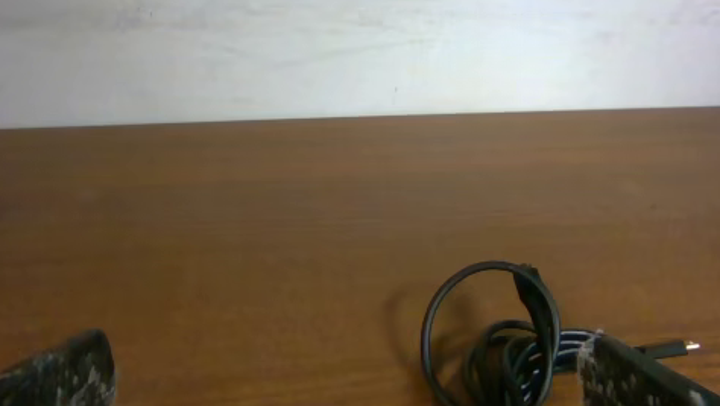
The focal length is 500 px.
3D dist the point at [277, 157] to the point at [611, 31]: 44.5 cm
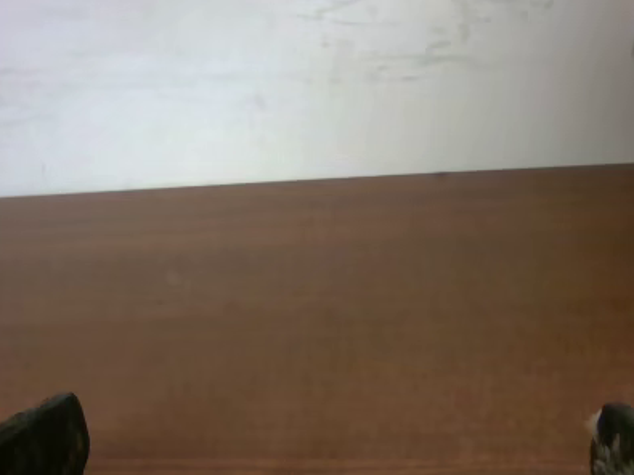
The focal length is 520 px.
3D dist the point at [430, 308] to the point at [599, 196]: 27.9 cm
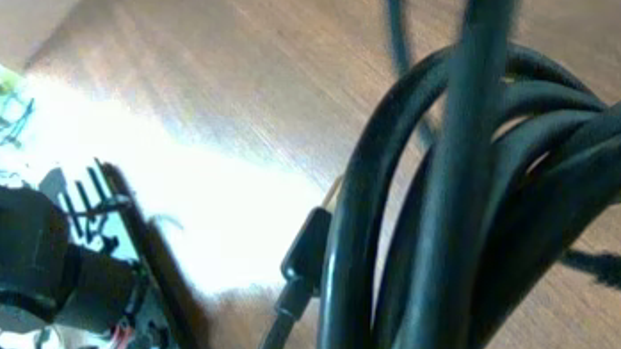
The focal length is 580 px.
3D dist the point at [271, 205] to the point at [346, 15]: 19.2 cm
